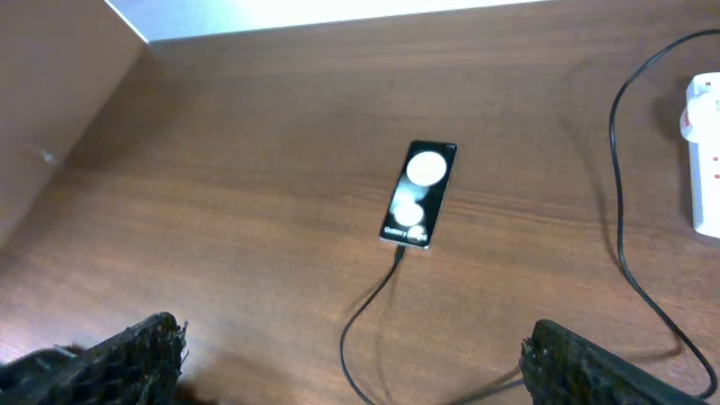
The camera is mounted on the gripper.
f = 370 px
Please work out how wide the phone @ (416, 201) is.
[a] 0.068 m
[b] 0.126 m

a

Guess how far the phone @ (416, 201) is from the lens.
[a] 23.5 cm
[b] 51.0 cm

b

